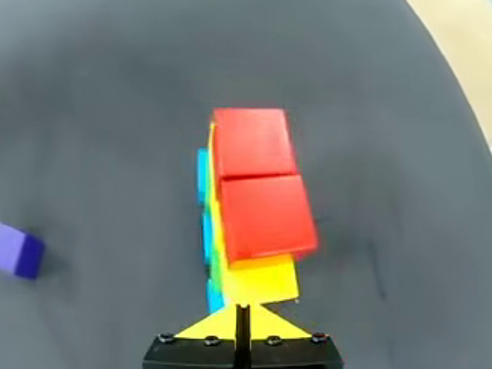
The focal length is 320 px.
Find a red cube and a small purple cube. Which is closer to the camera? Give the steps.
Red cube: at (267, 217), depth ≈ 11.4 cm
Small purple cube: at (14, 253), depth ≈ 16.6 cm
Comparison: 11.4 < 16.6
Closer: red cube
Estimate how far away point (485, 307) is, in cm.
23.7
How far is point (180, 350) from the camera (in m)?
0.08
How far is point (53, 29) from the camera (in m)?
0.28
